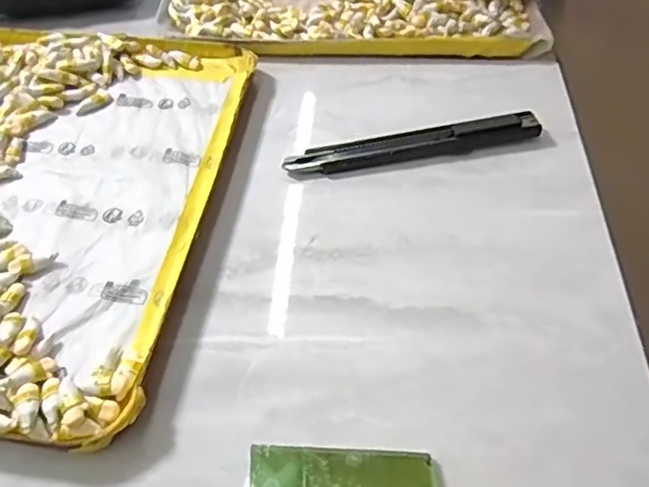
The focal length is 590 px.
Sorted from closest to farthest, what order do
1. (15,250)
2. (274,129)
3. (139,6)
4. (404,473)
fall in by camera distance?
(404,473), (15,250), (274,129), (139,6)

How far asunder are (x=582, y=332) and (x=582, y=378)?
22 mm

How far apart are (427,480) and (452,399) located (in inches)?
1.34

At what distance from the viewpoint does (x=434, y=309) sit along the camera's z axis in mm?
256

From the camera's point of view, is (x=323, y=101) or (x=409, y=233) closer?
(x=409, y=233)

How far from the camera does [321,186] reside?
0.983 ft

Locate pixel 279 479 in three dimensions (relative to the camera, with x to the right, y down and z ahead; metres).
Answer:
(-0.016, 0.083, 0.209)

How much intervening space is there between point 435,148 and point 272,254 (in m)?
0.10

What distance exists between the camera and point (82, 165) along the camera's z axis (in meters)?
0.30

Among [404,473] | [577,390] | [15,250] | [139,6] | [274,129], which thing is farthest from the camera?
[139,6]

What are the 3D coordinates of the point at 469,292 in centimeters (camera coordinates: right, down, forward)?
(6.2, 2.1, 26.3)

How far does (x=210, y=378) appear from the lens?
0.776 feet

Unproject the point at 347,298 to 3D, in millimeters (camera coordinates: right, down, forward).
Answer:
(10, 24, 261)

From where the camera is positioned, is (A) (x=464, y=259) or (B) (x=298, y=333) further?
(A) (x=464, y=259)

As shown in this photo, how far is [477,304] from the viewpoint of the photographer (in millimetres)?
258

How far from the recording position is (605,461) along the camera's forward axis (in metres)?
0.22

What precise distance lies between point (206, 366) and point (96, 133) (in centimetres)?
15.8

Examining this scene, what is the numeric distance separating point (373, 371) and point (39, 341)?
137 mm

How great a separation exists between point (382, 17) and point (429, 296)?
208 millimetres

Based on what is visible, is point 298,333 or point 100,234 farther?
point 100,234

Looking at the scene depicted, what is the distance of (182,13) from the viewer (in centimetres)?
37.9

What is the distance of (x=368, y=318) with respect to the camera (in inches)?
10.05

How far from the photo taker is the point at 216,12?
371mm
